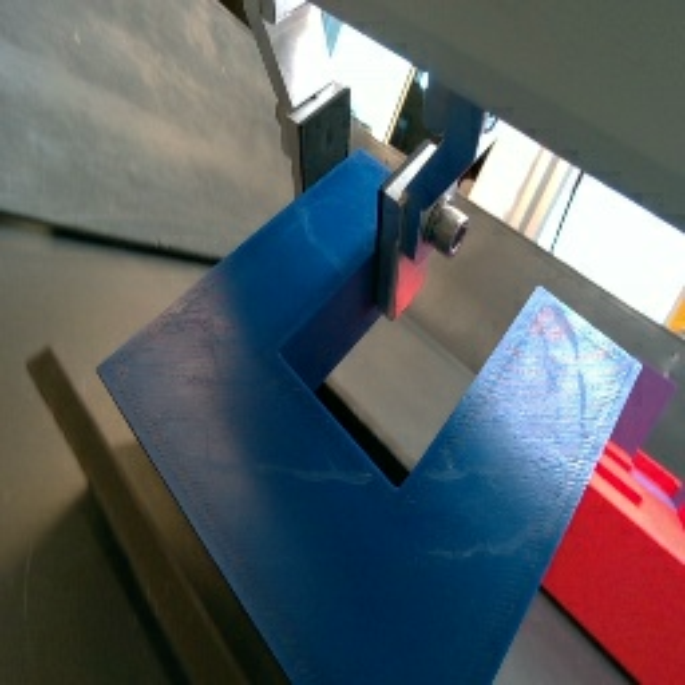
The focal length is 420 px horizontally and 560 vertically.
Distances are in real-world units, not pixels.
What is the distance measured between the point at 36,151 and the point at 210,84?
0.177 meters

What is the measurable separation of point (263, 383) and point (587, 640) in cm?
21.8

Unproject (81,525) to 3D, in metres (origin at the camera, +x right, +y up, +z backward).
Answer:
(-0.075, -0.041, -0.122)

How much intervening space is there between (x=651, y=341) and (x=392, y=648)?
520 millimetres

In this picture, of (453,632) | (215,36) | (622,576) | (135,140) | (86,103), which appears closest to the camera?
(453,632)

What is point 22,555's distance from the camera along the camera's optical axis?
0.108 meters

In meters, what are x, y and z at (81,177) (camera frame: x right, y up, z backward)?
(-0.156, 0.076, -0.255)

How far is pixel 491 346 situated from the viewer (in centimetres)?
53.5

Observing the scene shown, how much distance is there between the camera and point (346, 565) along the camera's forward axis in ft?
0.265

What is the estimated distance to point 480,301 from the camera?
54.6cm

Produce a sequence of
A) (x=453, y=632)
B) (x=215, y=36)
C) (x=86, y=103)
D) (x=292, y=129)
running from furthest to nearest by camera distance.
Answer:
(x=215, y=36) > (x=86, y=103) > (x=292, y=129) > (x=453, y=632)

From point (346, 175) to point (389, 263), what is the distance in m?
0.032

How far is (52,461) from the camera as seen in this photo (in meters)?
0.132

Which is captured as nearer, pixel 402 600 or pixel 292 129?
pixel 402 600

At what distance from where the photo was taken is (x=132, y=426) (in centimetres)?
9.4

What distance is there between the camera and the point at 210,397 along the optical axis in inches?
3.85

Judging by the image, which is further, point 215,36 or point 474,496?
point 215,36

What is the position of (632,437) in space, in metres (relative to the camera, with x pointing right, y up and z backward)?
(0.246, -0.059, -0.341)

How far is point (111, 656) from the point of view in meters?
0.101

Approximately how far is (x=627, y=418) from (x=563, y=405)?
310mm

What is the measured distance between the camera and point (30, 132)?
0.235m

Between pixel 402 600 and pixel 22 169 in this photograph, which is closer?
pixel 402 600

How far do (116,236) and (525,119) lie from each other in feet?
0.878
